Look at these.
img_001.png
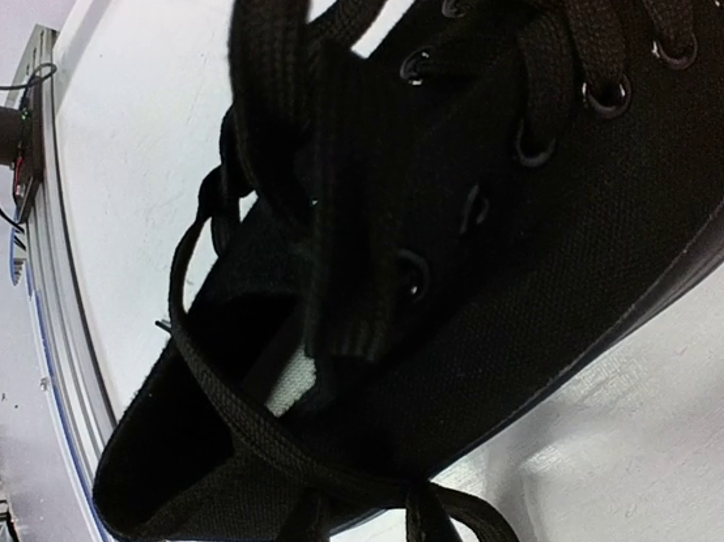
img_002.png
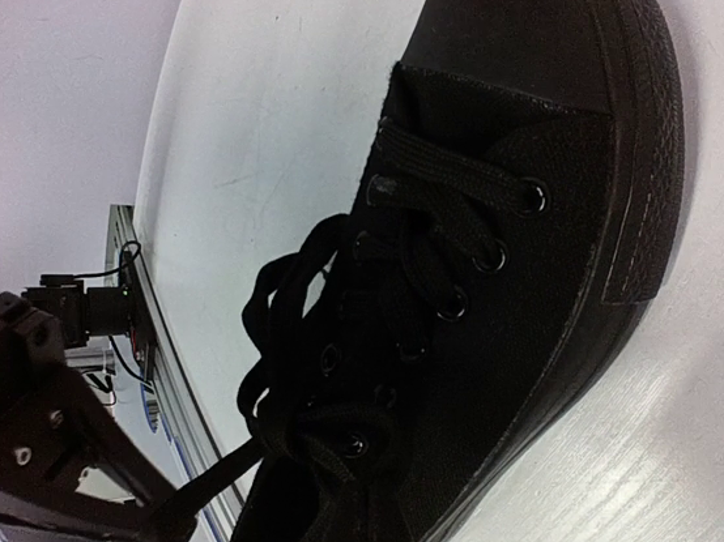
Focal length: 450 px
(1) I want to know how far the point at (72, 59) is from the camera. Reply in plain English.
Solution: From the viewpoint of this photo, the point at (72, 59) is 469 mm away.
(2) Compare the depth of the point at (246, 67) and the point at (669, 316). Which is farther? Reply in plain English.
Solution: Comparing how far the point at (246, 67) and the point at (669, 316) are from the camera, the farther is the point at (246, 67).
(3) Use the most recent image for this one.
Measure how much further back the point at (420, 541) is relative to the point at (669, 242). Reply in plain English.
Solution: Relative to the point at (669, 242), the point at (420, 541) is further back by 41 mm.
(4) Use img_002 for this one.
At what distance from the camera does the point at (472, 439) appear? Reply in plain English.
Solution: Along the camera's viewing axis, the point at (472, 439) is 109 mm out.
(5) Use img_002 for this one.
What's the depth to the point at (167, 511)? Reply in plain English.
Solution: The image puts the point at (167, 511) at a depth of 126 mm.
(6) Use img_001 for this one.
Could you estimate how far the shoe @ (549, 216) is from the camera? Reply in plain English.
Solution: The distance between the lens and the shoe @ (549, 216) is 68 mm.
